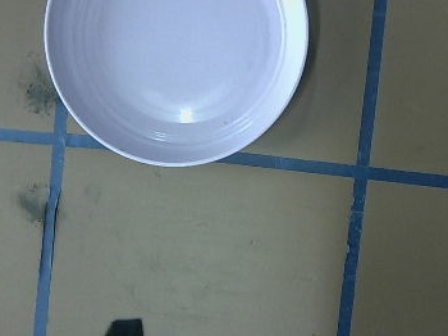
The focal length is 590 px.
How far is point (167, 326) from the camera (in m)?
0.466
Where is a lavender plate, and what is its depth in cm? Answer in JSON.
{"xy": [176, 31], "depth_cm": 45.8}
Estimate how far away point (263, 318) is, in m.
0.460
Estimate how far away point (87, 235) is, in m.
0.470
